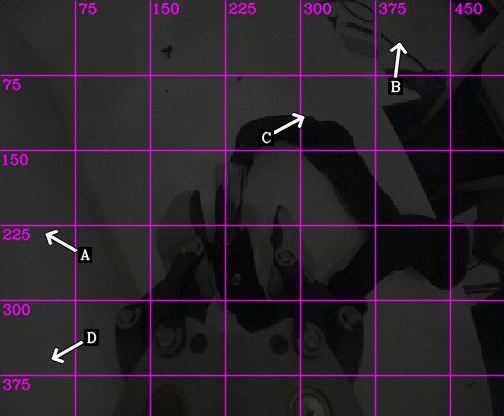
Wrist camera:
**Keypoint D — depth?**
roughly 0.101 m

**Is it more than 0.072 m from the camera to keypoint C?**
yes

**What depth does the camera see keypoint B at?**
roughly 0.973 m

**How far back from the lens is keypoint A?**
roughly 0.119 m

